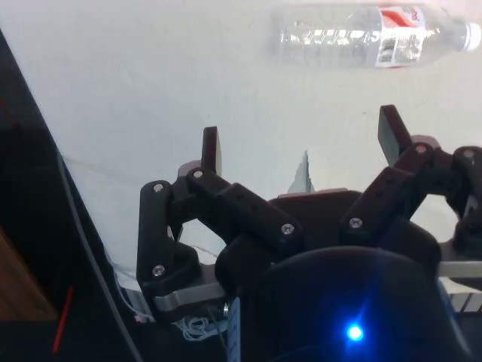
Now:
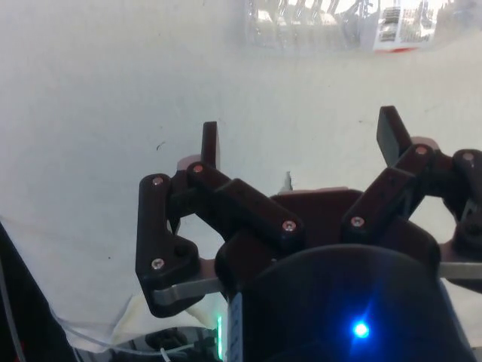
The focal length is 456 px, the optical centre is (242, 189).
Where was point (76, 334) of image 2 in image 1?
[127, 275]
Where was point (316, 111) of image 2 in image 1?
[330, 105]
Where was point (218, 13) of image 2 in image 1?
[260, 34]
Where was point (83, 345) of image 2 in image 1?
[133, 286]
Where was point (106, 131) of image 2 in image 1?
[167, 118]
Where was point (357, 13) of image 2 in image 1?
[364, 42]
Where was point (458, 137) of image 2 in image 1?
[440, 127]
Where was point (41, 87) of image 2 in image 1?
[121, 85]
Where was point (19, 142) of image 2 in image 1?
[99, 125]
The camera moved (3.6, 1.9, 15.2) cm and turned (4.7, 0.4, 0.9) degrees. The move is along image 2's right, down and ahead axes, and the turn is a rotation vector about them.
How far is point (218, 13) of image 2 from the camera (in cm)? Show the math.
In image 1: (260, 34)
Lens distortion: small
With the camera's turn undone = (260, 34) rotated by (-4.7, -0.4, -0.9) degrees = (254, 74)
Shift in y = 74 − 13 = 61 px
Pixels from centre = 74 − 189 = -115 px
Depth = (focal length × move down − pixels from centre × move ahead) / shift = (456 × 1.9 − (-115) × 15.2) / 61 = (866.4 − (-1748)) / 61 = 2614.4 / 61 = 42.9 cm
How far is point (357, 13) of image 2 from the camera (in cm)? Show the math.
In image 1: (364, 42)
Lens distortion: small
With the camera's turn undone = (364, 42) rotated by (-4.7, -0.4, -0.9) degrees = (356, 81)
Shift in y = 81 − 13 = 68 px
Pixels from centre = 81 − 189 = -108 px
Depth = (focal length × move down − pixels from centre × move ahead) / shift = (456 × 1.9 − (-108) × 15.2) / 68 = (866.4 − (-1641.6)) / 68 = 2508 / 68 = 36.9 cm
